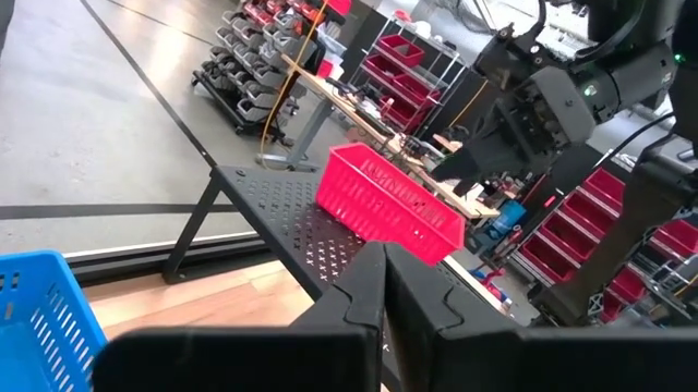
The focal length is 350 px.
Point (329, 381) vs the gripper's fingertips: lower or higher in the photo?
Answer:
lower
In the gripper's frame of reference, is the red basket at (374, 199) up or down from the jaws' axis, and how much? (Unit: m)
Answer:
0.063 meters down
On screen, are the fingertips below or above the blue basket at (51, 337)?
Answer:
above
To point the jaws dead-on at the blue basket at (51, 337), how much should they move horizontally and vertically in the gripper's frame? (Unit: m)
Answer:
0.213 meters to the left, 0.112 meters down
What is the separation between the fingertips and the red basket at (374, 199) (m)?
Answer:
0.238 meters
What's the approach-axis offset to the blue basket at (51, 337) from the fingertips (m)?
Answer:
0.092 meters
